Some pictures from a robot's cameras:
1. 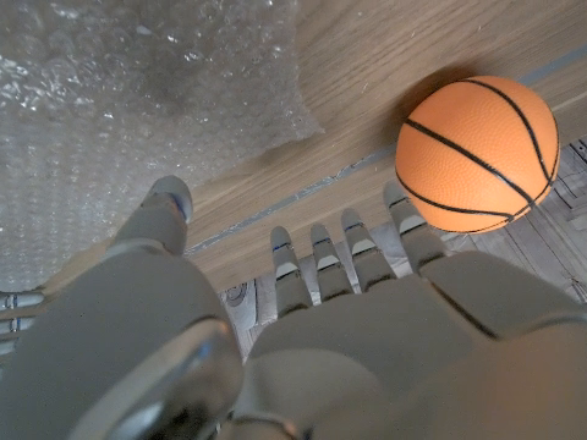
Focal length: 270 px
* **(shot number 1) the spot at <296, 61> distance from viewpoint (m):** 0.18
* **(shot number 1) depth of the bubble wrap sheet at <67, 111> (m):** 0.17
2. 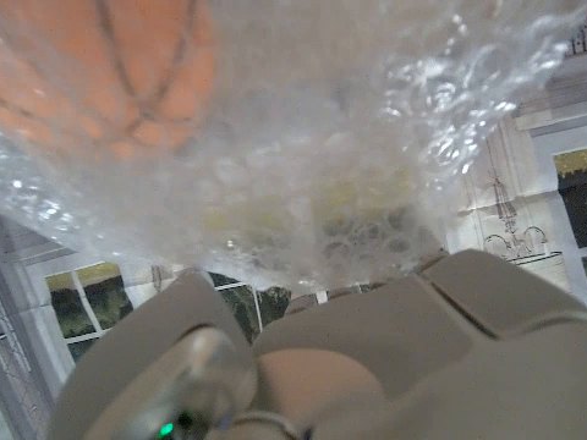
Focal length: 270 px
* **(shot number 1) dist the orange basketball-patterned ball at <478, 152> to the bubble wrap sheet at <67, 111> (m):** 0.26
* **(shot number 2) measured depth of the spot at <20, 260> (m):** 0.56
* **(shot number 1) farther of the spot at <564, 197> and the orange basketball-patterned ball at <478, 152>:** spot at <564, 197>
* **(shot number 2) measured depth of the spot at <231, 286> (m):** 0.47
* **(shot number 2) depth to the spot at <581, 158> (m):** 0.37
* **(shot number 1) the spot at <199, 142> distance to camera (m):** 0.22
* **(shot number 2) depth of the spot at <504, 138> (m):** 0.38
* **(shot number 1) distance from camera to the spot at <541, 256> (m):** 0.41
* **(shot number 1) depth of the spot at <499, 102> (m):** 0.19
